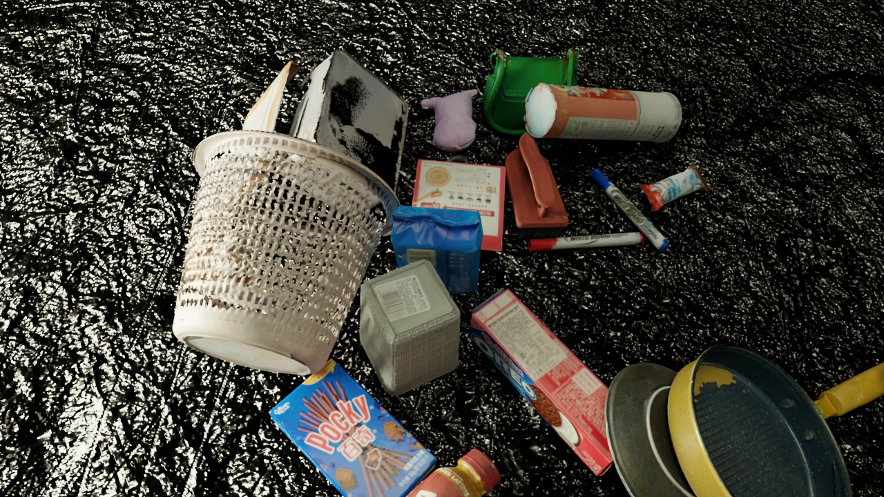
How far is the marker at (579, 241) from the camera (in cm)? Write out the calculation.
Opposite edges: (528, 245), (643, 237)
True size parallel to the image plane ≈ 14.4 cm
Apparent size = √((643 - 528)² + (245 - 237)²) = 115 px
Focal length ≈ 630 px
Distance = focal length · true size / apparent size = 630 · 14.4 / 115 = 78.9 cm
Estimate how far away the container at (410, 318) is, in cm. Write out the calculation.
Opposite edges: (384, 274), (433, 379)
True size parallel to the image plane ≈ 12.2 cm
Apparent size = √((433 - 384)² + (379 - 274)²) = 116 px
Distance = focal length · true size / apparent size = 630 · 12.2 / 116 = 66.3 cm
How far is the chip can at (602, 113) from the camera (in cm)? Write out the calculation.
Opposite edges: (525, 110), (682, 116)
True size parallel to the image plane ≈ 21.1 cm
Apparent size = √((682 - 525)² + (116 - 110)²) = 157 px
Distance = focal length · true size / apparent size = 630 · 21.1 / 157 = 84.7 cm
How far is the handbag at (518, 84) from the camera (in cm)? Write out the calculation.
Opposite edges: (485, 84), (576, 84)
True size parallel to the image plane ≈ 12.7 cm
Apparent size = 576 - 485 = 91 px
Distance = focal length · true size / apparent size = 630 · 12.7 / 91 = 87.9 cm
